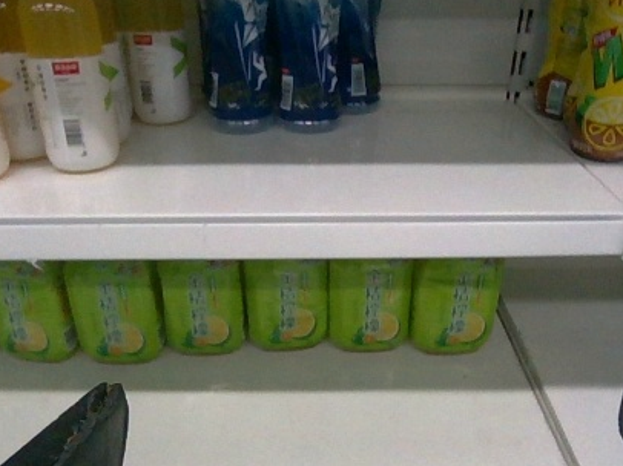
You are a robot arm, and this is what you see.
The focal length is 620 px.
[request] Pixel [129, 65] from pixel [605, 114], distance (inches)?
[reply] Around 19.0 inches
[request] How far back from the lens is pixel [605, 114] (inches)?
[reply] Around 22.6 inches
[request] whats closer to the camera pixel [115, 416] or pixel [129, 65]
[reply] Pixel [115, 416]
